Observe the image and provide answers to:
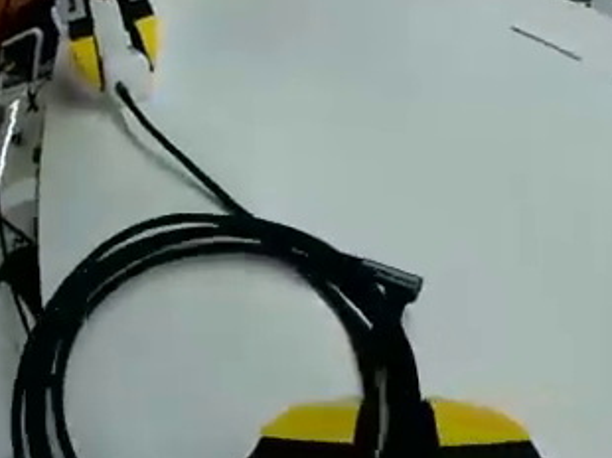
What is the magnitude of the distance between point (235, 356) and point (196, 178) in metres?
0.113

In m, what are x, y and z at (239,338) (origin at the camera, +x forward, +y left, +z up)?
(0.150, 0.026, -0.040)

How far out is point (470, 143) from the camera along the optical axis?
9.74 inches

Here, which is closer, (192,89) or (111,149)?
(111,149)

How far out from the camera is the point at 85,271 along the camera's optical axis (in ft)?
0.546

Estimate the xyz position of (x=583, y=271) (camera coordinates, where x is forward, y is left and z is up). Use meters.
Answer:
(0.164, -0.130, -0.021)

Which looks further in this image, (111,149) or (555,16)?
(555,16)

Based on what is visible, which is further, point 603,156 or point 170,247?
point 603,156

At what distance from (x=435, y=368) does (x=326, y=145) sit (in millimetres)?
152

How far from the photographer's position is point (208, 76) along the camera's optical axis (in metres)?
0.336

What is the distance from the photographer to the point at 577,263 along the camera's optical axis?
168 millimetres

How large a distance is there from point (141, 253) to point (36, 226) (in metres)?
0.087

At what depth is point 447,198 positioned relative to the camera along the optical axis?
0.206 metres

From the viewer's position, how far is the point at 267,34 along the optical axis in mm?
425

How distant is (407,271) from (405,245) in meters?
0.016

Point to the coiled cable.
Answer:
(214,332)

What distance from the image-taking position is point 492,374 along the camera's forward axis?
132 mm

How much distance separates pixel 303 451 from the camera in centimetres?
8.1
